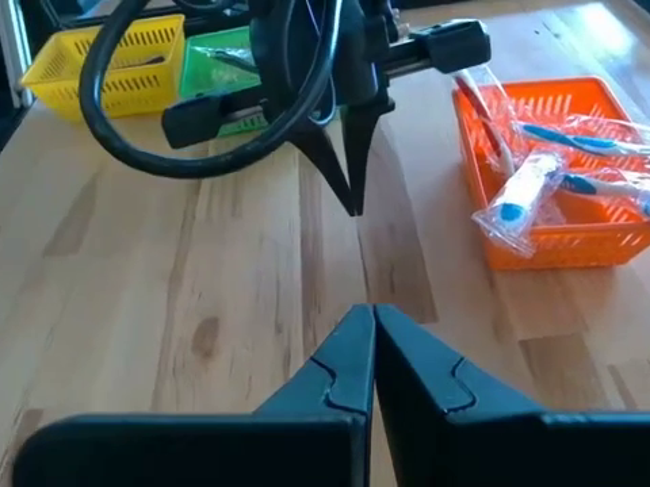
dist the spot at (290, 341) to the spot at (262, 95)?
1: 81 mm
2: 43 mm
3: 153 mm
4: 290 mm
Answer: 3
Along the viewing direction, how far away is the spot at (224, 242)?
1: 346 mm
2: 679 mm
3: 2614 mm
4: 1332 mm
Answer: 1
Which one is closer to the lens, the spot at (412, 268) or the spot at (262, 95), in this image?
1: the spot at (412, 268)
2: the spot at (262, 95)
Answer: 2
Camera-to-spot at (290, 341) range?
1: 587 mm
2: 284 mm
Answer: 2
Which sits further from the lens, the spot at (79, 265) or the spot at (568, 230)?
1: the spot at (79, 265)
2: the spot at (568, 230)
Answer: 1
